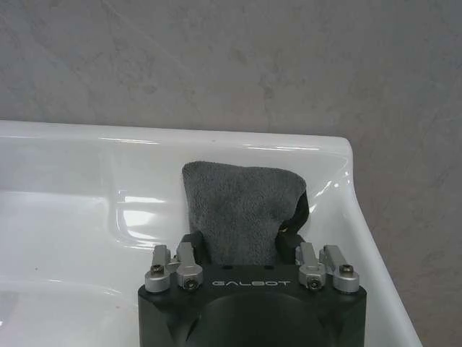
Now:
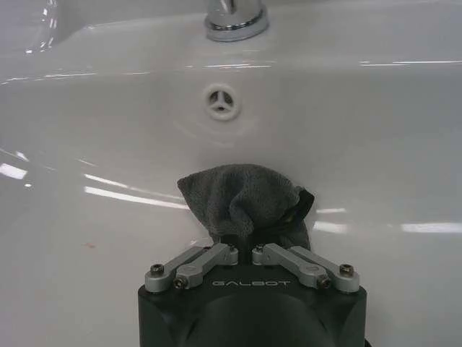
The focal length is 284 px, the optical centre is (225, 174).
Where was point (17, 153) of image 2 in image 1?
out of view
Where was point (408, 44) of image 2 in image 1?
[19, 254]
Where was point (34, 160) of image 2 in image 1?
out of view
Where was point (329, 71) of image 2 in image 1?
out of view
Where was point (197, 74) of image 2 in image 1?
out of view
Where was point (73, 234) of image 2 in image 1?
out of view
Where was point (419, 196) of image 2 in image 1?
out of view
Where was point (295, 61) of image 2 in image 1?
out of view
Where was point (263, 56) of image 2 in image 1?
out of view
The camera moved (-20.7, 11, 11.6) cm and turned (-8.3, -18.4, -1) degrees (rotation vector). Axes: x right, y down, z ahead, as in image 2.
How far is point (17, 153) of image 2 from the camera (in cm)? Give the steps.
In image 1: out of view, so can't triangulate
Depth by eye ≈ 27.9 cm
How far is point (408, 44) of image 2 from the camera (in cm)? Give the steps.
In image 1: (19, 254)
Lens distortion: small
With the camera's turn undone = (19, 254) rotated by (8.3, 18.4, 1) degrees = (138, 200)
Shift in x = 138 − 408 = -270 px
Pixels from centre = 138 − 225 = -87 px
Depth = (focal length × move right − pixels from centre × move ahead) ÷ shift = (284 × (-20.7) − (-87) × 11.6) ÷ (-270) = (-5878.8 − (-1009.2)) ÷ (-270) = -4869.6 ÷ (-270) = 18.0 cm
